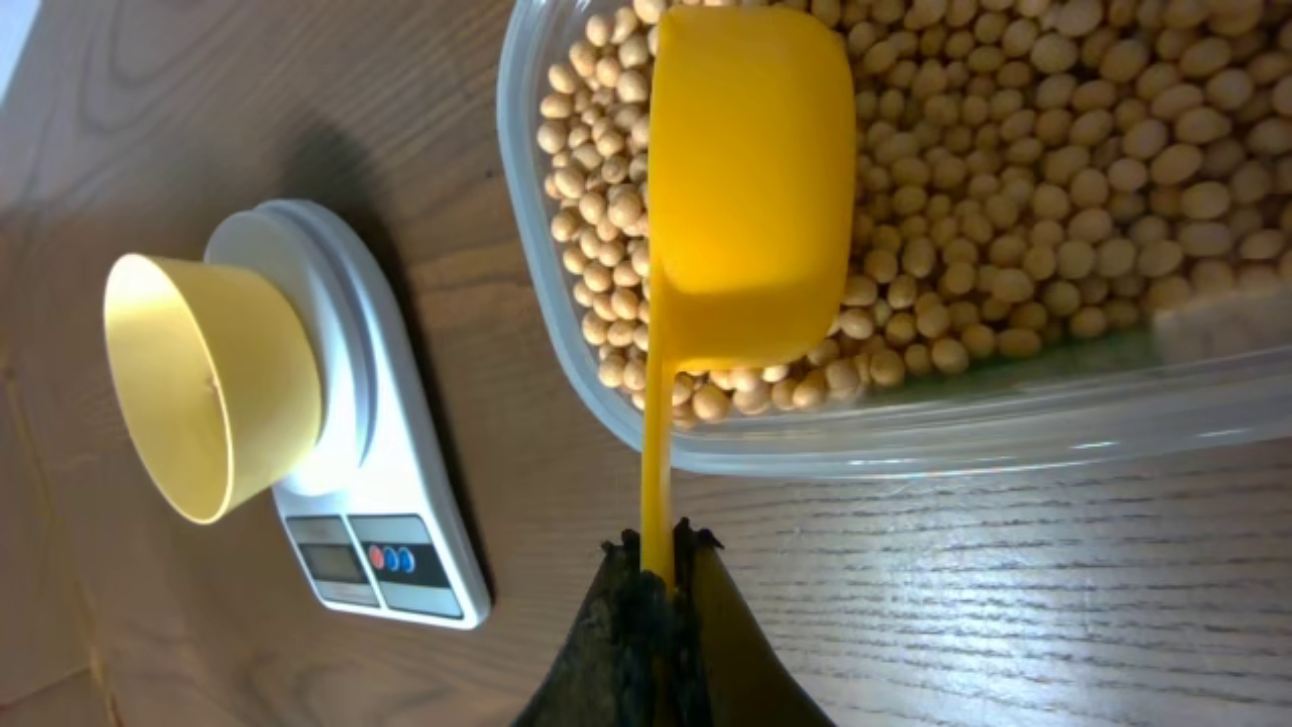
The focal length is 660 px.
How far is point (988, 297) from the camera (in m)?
0.121
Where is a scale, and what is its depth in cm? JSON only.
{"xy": [370, 517], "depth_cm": 32.0}
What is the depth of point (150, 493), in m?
0.585
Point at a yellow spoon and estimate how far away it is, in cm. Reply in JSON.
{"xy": [751, 104], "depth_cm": 10.6}
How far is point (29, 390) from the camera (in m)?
0.777
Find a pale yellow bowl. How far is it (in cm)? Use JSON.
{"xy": [208, 344], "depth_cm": 24.2}
